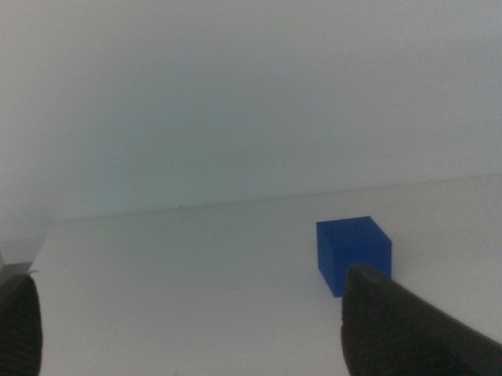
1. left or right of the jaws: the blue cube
right
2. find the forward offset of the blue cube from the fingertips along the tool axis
About 28.0cm, forward only.
